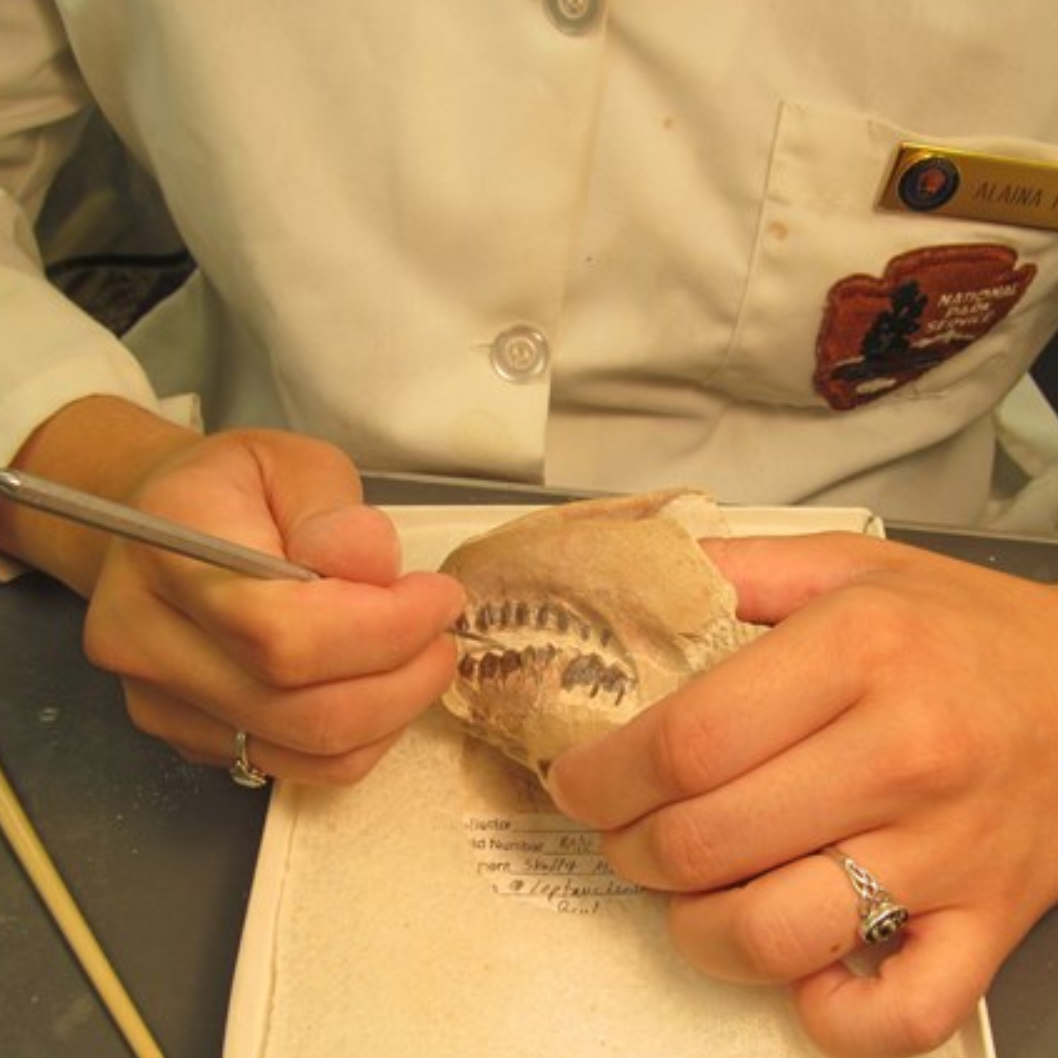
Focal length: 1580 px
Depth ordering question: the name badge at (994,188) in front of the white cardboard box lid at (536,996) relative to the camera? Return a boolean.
False
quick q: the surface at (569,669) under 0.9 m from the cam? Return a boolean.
True
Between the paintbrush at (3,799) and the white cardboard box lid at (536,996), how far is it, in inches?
5.7 in
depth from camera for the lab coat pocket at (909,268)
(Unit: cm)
46.5 cm
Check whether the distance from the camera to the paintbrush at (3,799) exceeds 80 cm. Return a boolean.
False
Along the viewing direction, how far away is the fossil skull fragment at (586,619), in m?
0.393 m
